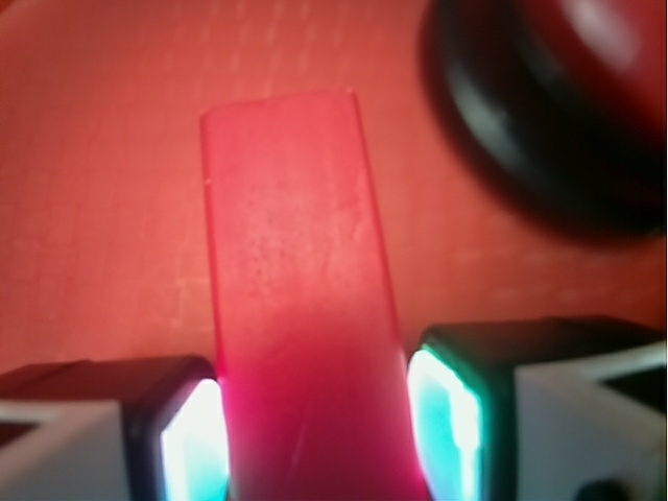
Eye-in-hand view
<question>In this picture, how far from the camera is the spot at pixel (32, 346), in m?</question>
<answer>0.086 m</answer>
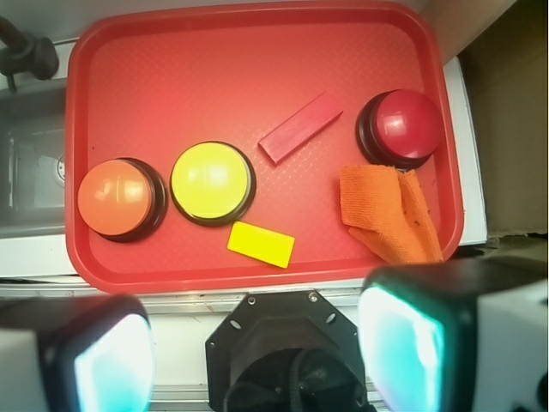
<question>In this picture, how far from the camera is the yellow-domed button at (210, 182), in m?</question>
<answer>0.280 m</answer>
